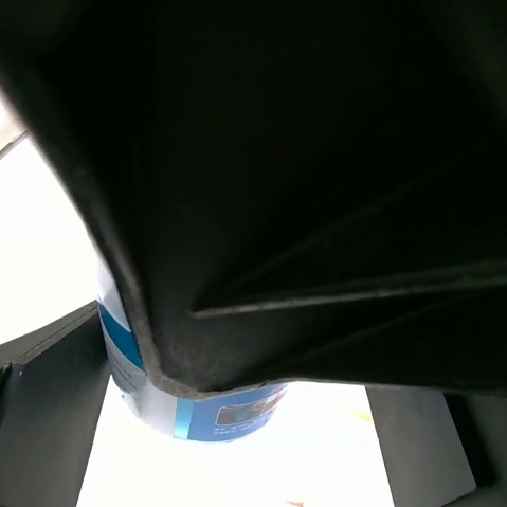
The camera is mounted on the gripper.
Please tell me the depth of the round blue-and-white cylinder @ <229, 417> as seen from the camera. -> 10.8 centimeters
